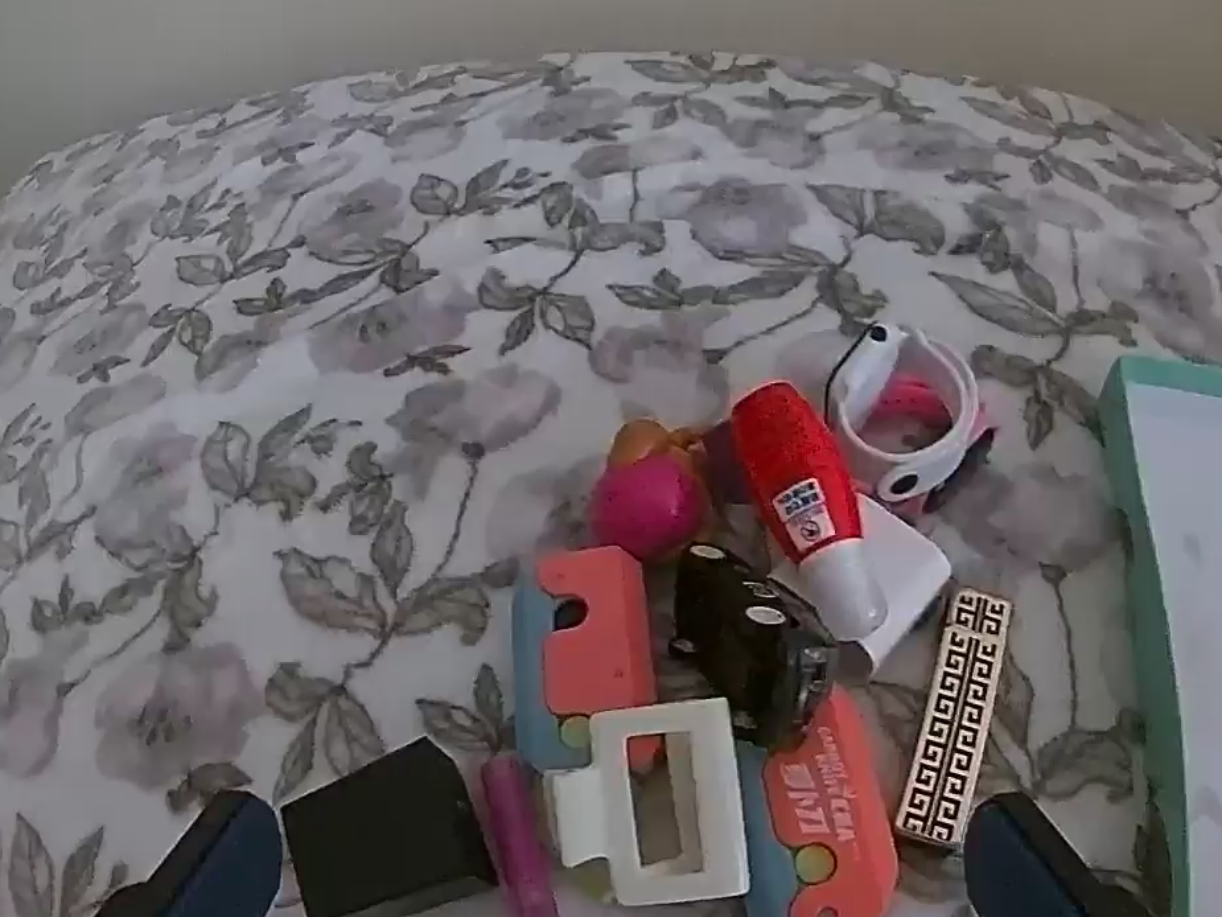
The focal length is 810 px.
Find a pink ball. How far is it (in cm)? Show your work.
Location: (646, 508)
Edge pixels: (591, 525), (704, 491)
Apparent size = √((704 - 591)² + (525 - 491)²) = 118 px
Physical size ≈ 3.6 cm
Depth = focal length · physical size / apparent size = 810 · 3.6 / 118 = 24.7 cm
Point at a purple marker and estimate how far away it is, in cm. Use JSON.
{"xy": [506, 793], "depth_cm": 21.6}
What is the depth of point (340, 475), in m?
0.305
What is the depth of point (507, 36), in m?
0.491
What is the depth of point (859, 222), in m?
0.336
